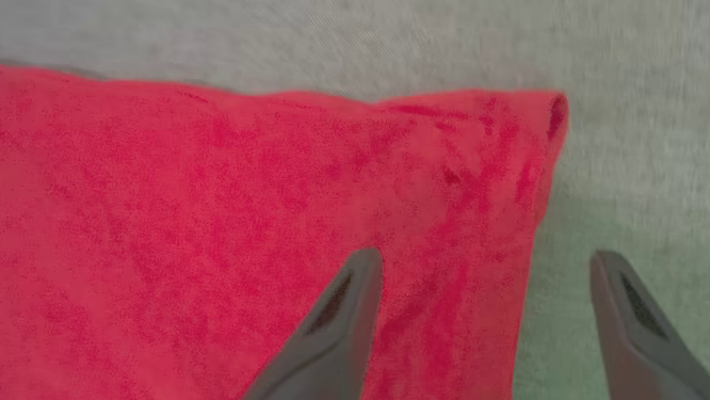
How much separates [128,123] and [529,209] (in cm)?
12.3

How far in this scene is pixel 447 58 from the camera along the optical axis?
6.29 inches

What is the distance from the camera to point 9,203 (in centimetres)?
18.2

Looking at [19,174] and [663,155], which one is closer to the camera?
[663,155]

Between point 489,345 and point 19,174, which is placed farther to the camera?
point 19,174

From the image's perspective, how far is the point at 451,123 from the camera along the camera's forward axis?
0.146m

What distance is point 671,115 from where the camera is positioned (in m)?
0.136

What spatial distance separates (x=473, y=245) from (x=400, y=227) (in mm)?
21

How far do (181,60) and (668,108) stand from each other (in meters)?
0.152

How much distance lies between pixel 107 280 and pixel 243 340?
0.045 metres

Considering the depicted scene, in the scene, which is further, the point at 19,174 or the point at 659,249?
the point at 19,174

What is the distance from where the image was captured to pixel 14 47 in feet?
0.681

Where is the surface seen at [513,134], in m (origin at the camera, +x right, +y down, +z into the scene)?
(0.043, -0.018, 0.139)

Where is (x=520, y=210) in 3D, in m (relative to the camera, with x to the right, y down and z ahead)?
(0.043, 0.002, 0.134)

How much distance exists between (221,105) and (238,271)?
2.02 inches

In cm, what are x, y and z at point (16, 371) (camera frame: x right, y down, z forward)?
(-9.1, 4.7, 16.4)

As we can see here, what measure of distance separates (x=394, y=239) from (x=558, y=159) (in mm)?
51

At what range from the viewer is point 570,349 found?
0.128m

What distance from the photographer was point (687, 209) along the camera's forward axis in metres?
0.128

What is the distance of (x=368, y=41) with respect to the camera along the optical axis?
16.9cm

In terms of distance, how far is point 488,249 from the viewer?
5.28 inches
